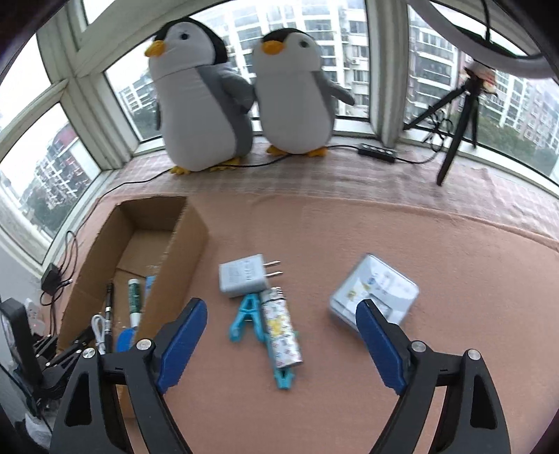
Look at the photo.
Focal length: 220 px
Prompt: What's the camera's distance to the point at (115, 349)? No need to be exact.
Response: approximately 0.20 m

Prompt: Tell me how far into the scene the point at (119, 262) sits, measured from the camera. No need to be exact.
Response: approximately 0.28 m

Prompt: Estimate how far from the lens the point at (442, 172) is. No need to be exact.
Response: approximately 0.26 m

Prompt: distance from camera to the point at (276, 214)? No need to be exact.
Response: approximately 0.28 m

